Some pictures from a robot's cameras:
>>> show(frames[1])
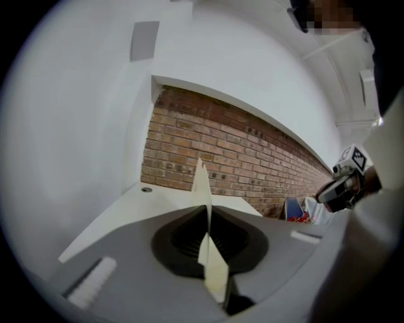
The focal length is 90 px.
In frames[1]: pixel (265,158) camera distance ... 0.761 metres.
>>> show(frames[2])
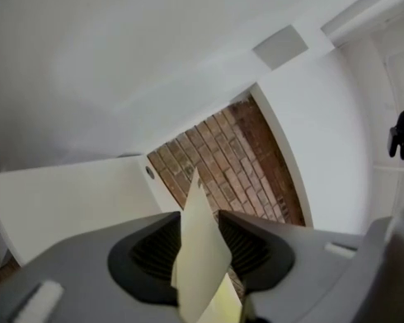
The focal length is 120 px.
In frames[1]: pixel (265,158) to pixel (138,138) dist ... 0.971 metres.
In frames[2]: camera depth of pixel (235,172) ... 0.689 metres.
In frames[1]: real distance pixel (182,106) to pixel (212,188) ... 0.620 metres.
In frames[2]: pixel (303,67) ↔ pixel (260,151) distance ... 0.584 metres.
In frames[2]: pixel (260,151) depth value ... 0.702 metres.
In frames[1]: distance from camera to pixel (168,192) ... 0.555 metres.
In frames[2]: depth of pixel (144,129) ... 0.406 metres.
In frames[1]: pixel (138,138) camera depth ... 0.494 metres.
